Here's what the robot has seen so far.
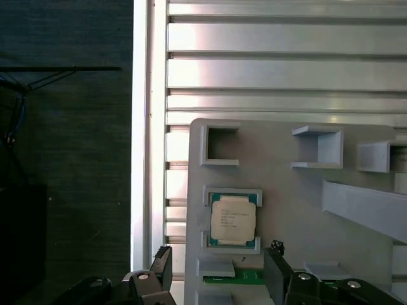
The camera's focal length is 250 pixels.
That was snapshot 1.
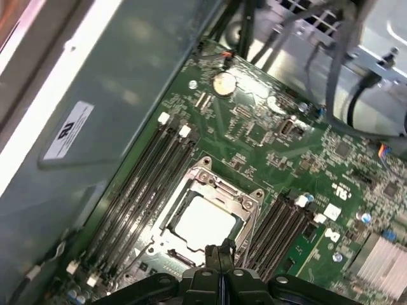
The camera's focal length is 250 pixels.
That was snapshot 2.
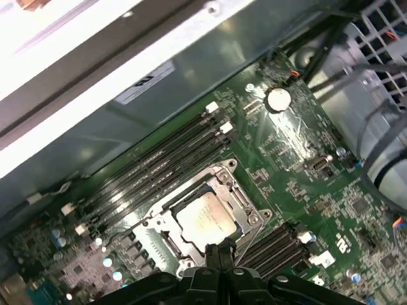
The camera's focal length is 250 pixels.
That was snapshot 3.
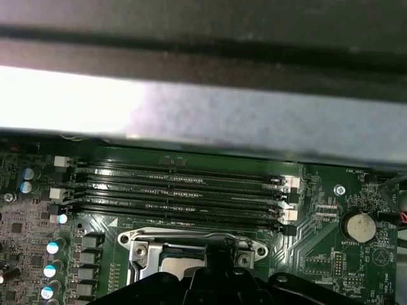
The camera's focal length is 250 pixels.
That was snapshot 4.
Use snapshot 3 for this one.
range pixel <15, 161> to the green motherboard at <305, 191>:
0.218 m
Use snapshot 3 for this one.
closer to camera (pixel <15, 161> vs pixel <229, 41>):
pixel <15, 161>
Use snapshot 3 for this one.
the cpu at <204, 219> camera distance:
0.220 m
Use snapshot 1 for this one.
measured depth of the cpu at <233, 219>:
0.249 m
